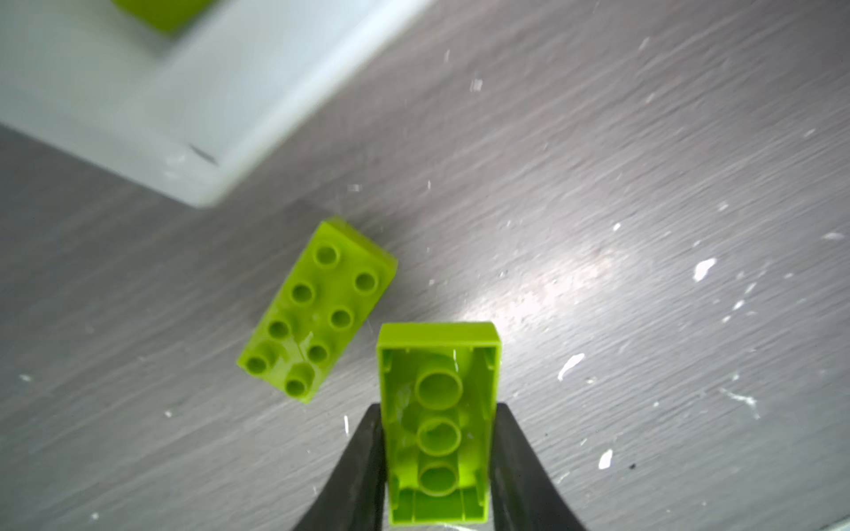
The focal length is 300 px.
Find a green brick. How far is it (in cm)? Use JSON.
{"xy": [438, 362], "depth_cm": 7.9}
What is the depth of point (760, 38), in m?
0.12
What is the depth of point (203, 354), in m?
0.13
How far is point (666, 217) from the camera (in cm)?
13.3
